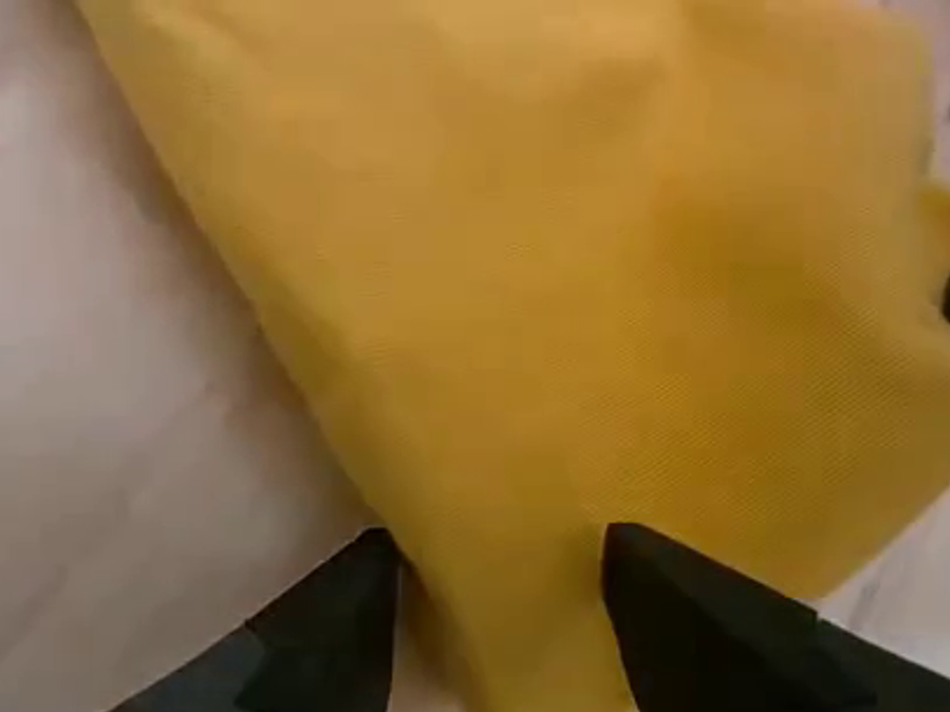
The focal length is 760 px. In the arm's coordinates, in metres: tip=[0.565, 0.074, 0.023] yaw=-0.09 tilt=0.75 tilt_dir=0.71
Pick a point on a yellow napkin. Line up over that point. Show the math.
Yellow napkin: at (587, 232)
Where the gripper would land: (491, 558)
Gap right in the picture ~ 0.019 m
Gap up in the picture ~ 0.055 m
Picture right, in the arm's axes = (cos(yaw), sin(yaw)) = (cos(-0.09), sin(-0.09)) = (0.996, -0.090)
Picture up, in the arm's axes = (-sin(yaw), cos(yaw)) = (0.090, 0.996)
Move = gap right * picture right + gap up * picture up = 0.019 * (0.996, -0.090) + 0.055 * (0.090, 0.996) = (0.024, 0.053) m
Goal = tip + move = (0.565, 0.074) + (0.024, 0.053) = (0.589, 0.127) m
Distance to move = sqrt(0.024**2 + 0.053**2) = 0.058 m
Lined up already (within 0.02 m)? 0.058 >= 0.02, so no
